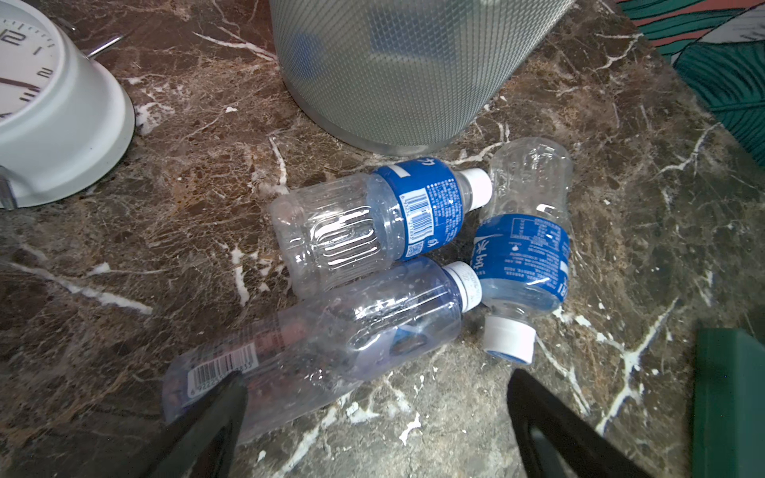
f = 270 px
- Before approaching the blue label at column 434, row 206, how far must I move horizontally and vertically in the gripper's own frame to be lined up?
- 39 mm right; 24 mm up
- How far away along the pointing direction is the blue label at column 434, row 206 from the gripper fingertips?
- 97 mm
